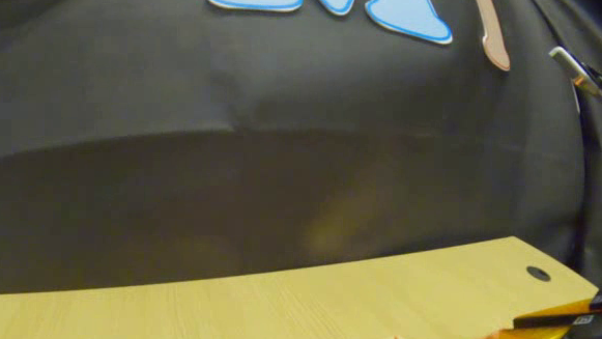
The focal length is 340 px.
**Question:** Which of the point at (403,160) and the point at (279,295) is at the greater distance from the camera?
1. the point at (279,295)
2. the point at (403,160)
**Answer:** 2. the point at (403,160)

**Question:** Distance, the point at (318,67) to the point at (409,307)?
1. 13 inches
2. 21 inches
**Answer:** 1. 13 inches

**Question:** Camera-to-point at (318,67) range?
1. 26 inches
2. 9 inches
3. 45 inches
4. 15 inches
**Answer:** 4. 15 inches

